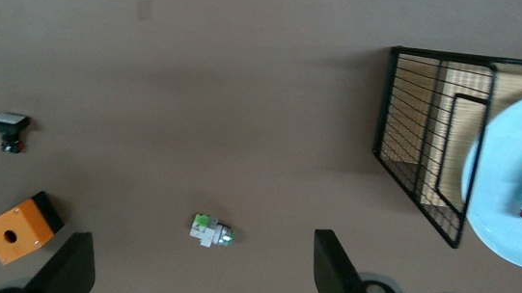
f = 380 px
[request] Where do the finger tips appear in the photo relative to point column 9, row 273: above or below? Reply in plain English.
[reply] The finger tips appear above point column 9, row 273 in the photo.
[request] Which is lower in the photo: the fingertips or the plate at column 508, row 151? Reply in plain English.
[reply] In the photo, the fingertips appear lower than the plate at column 508, row 151.
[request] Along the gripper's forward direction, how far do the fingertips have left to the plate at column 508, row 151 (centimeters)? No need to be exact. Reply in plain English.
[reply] Along where the gripper points, the separation between its tips and the plate at column 508, row 151 is 20 centimeters.
